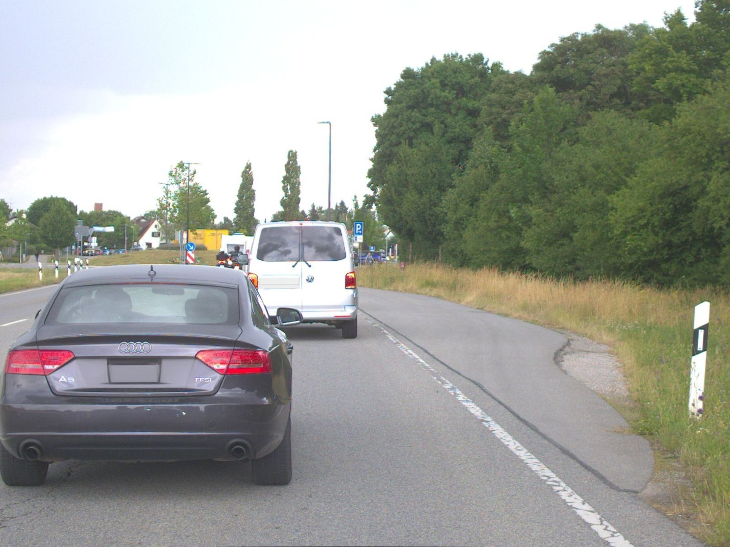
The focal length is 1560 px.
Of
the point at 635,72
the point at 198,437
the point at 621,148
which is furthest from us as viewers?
the point at 635,72

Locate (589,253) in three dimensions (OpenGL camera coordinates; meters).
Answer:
(7.74, 0.68, -54.15)

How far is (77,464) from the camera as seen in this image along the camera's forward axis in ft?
29.3

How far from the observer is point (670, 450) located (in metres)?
12.0

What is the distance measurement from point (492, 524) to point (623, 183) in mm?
43000

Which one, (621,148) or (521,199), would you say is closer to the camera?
(621,148)

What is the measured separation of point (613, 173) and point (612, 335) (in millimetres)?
20586

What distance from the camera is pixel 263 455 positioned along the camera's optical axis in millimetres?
8891

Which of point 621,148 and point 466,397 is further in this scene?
point 621,148

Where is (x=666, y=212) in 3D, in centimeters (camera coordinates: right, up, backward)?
(855, 172, -4451)

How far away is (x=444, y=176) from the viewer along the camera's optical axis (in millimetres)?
79848

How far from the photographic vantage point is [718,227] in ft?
145

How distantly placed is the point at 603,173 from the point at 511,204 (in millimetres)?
9755

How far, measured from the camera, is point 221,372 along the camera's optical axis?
8.87 m

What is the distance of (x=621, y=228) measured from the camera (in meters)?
48.4

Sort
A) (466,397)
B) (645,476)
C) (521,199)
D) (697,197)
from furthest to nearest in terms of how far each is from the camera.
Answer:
(521,199) > (697,197) > (466,397) > (645,476)

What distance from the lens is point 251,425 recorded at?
889cm

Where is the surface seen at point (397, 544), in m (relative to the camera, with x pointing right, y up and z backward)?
(0.17, -1.38, -8.04)

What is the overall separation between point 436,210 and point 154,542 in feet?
235

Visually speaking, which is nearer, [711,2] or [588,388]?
[588,388]

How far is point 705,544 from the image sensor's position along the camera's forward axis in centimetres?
817

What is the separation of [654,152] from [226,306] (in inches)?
1616

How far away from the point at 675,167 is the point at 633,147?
4669 mm
